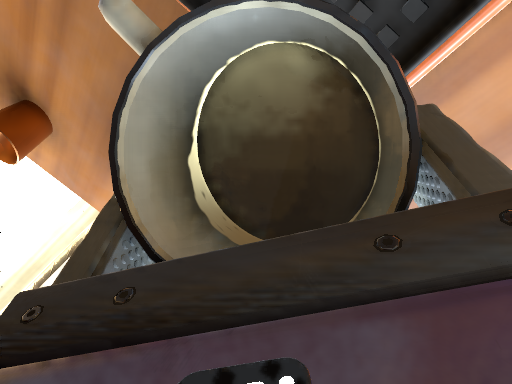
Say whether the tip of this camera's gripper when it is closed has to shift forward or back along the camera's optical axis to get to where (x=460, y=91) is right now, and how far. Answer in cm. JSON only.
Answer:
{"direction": "forward", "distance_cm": 8.8}

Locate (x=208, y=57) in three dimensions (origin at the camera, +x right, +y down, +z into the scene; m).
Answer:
(-0.017, -0.049, 0.141)

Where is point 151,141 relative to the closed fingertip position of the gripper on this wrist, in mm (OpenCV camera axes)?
(-46, 8, -42)

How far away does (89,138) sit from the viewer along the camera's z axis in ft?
1.590

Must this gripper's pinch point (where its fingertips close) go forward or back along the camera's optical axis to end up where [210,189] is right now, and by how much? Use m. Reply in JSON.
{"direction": "forward", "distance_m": 0.023}

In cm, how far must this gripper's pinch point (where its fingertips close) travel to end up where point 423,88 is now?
15.6

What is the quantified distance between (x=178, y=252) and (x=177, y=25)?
70 millimetres

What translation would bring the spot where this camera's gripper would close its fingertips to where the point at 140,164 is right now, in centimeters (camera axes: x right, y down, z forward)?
(-4.8, 1.7, -5.0)

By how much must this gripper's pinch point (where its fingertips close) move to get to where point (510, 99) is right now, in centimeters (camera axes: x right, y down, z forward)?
(16.3, -3.6, 7.8)

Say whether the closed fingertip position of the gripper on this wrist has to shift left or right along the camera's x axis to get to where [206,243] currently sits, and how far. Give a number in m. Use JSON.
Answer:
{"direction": "left", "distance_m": 0.028}

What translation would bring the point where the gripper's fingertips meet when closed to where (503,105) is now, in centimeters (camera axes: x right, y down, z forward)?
(16.1, -3.3, 8.2)

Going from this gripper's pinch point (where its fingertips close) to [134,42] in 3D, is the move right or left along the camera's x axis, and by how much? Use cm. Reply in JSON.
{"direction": "left", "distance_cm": 5.0}

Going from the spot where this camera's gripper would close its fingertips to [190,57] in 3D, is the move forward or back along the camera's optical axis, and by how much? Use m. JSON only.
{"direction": "back", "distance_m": 0.050}

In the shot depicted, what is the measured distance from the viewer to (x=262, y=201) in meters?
0.196

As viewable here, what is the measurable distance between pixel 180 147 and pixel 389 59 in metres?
0.095

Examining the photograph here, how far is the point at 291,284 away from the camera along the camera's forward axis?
6.6 cm

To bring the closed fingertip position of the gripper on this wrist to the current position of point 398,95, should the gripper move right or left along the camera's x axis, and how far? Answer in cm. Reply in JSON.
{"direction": "right", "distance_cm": 3.1}

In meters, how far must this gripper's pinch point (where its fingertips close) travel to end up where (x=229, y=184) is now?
0.034

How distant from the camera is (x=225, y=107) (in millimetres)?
168

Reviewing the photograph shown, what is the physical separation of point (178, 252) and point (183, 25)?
0.071 meters
